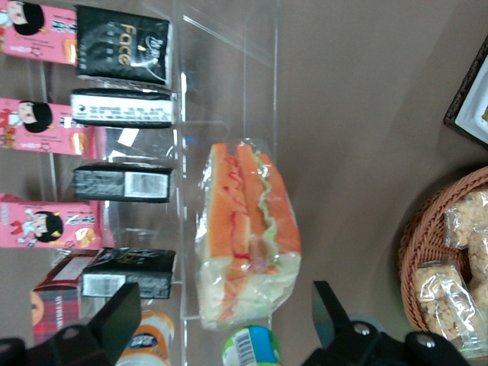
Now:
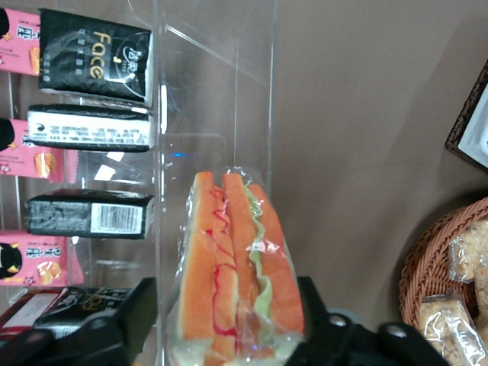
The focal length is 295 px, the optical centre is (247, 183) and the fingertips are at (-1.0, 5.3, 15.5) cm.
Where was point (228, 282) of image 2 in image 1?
[242, 222]
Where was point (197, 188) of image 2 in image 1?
[214, 156]
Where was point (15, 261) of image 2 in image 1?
[57, 227]
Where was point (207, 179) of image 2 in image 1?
[222, 149]
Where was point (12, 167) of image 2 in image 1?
[52, 145]
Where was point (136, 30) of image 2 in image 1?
[157, 21]
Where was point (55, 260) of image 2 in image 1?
[90, 226]
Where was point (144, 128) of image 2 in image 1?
[167, 107]
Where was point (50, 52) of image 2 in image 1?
[85, 43]
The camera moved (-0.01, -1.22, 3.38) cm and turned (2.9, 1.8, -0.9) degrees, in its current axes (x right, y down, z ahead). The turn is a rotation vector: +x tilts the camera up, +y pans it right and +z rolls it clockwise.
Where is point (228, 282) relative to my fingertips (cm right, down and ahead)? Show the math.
Same point in image 1: (242, 222)
Lens distortion: small
With the camera's turn undone = (242, 222) rotated by (-2.9, -1.8, 0.9) degrees = (232, 237)
Shift in y = 237 − 282 = -45 px
Pixels from centre = 237 − 183 = 54 px
Depth = (focal length × move down − pixels from centre × move ahead) ÷ shift = (295 × (-1.22) − 54 × 3.38) ÷ (-45) = (-359.9 − 182.52) ÷ (-45) = -542.42 ÷ (-45) = 12.1 cm
Right of the camera = (x − centre x) × depth ÷ focal length = (228 − 247) × 12.1 ÷ 295 = -0.8 cm
Down from the camera = (y − centre y) × depth ÷ focal length = (282 − 183) × 12.1 ÷ 295 = 4.1 cm
Offset = (right, down, depth) − fingertips = (-0.8, 4.1, 12.1) − (-1.0, 5.3, 15.5) = (0.2, -1.2, -3.4) cm
Would closing now pinch that exact spot? maybe
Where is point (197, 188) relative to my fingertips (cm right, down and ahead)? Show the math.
Same point in image 1: (214, 156)
Lens distortion: small
With the camera's turn undone = (214, 156) rotated by (-2.9, -1.8, 0.9) degrees = (205, 170)
Shift in y = 170 − 188 = -18 px
Pixels from centre = 170 − 183 = -13 px
Depth = (focal length × move down − pixels from centre × move ahead) ÷ shift = (295 × (-1.22) − (-13) × 3.38) ÷ (-18) = (-359.9 − (-43.94)) ÷ (-18) = -315.96 ÷ (-18) = 17.6 cm
Right of the camera = (x − centre x) × depth ÷ focal length = (197 − 247) × 17.6 ÷ 295 = -3.0 cm
Down from the camera = (y − centre y) × depth ÷ focal length = (188 − 183) × 17.6 ÷ 295 = 0.3 cm
Offset = (right, down, depth) − fingertips = (-3.0, 0.3, 17.6) − (-1.0, 5.3, 15.5) = (-2.0, -5.0, 2.1) cm
Would closing now pinch that exact spot? no
